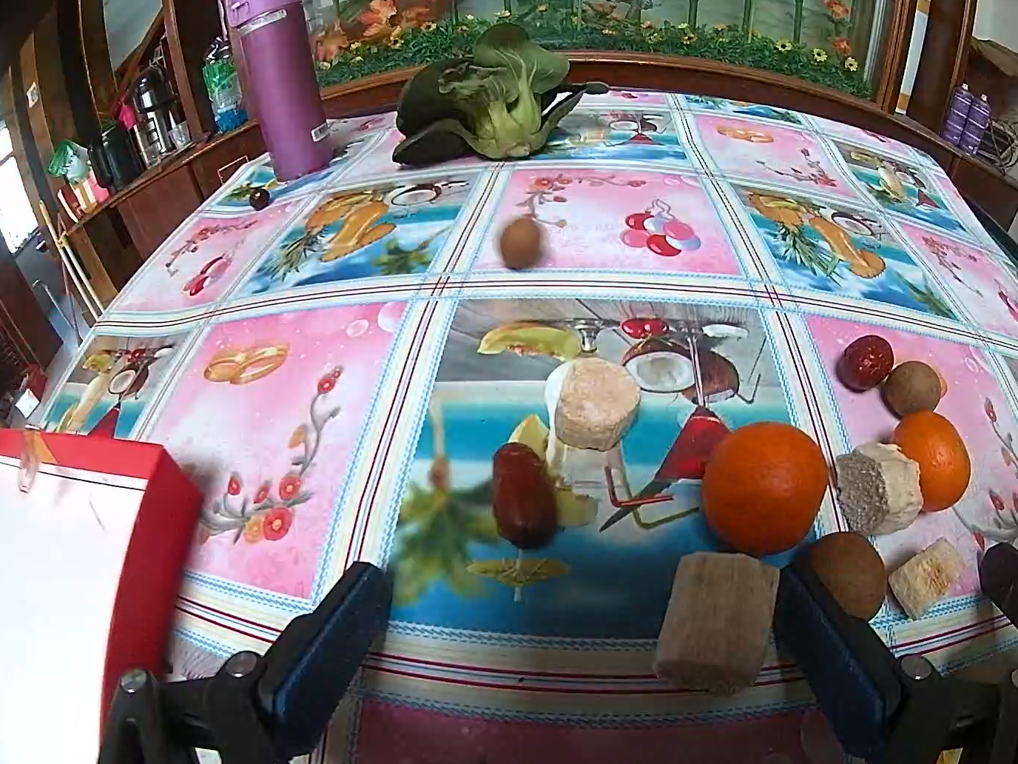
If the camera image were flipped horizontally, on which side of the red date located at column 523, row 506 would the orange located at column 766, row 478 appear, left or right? Left.
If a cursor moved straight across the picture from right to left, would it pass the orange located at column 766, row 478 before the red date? Yes.
